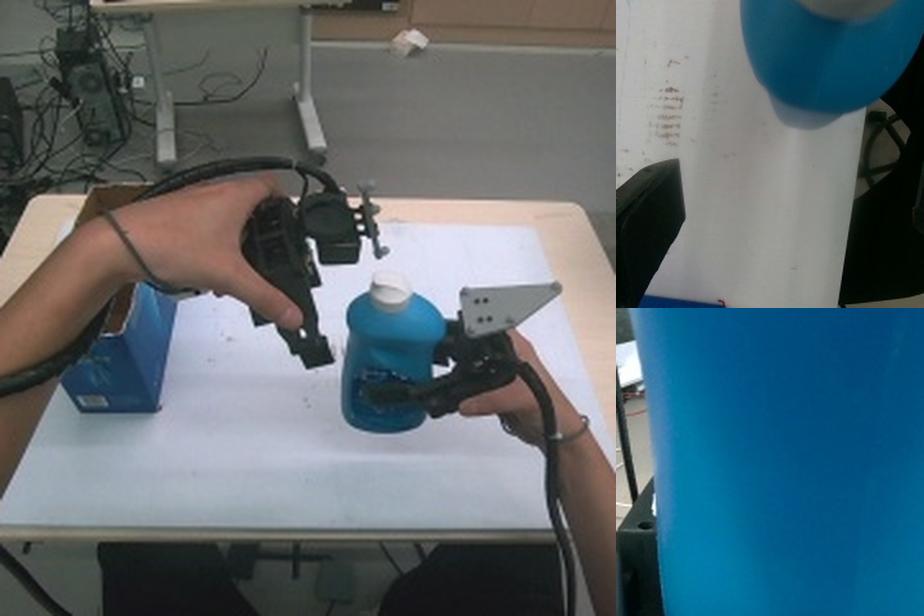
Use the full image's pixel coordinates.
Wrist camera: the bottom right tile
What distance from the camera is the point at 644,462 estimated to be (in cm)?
184.8

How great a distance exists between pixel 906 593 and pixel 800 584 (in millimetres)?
15

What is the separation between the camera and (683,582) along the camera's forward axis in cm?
6.3

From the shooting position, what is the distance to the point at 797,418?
0.149ft

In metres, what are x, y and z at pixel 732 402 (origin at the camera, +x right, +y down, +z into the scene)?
(-0.005, -0.007, 0.047)

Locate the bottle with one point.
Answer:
(827,462)

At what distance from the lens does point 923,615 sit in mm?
58

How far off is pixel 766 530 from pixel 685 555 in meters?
0.016

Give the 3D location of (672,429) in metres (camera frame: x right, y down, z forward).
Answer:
(-0.013, -0.004, 0.053)

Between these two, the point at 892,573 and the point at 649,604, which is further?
the point at 649,604

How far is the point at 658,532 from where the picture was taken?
0.067 m

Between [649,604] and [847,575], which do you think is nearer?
[847,575]

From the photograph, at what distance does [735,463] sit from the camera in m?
0.050

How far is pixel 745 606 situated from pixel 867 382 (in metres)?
0.036

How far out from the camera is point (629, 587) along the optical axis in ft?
0.249

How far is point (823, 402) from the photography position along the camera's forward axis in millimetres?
44

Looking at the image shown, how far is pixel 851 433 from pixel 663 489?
30 mm
